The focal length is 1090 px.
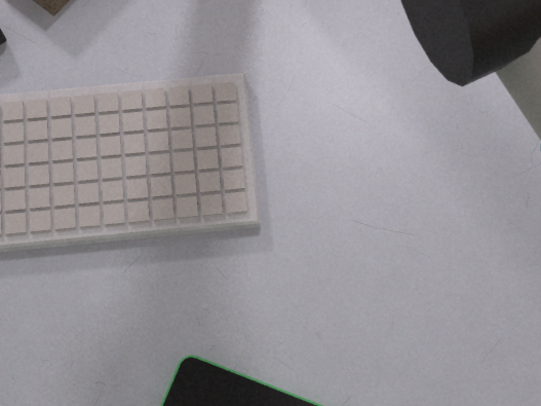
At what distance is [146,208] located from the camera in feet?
2.80

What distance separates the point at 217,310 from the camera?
0.84 metres

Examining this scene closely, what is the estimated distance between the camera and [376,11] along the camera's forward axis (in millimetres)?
926

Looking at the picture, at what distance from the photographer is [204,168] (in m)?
0.86

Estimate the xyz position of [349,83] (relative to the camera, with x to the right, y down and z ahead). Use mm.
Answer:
(66, -99, 905)

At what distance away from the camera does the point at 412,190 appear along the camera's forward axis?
875mm

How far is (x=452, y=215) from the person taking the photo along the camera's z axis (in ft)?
2.85

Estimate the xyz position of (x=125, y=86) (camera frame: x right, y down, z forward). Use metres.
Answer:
(-0.118, -0.094, 0.891)

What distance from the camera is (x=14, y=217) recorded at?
33.59 inches

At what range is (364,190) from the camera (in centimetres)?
87.5

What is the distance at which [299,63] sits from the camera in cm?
91.1
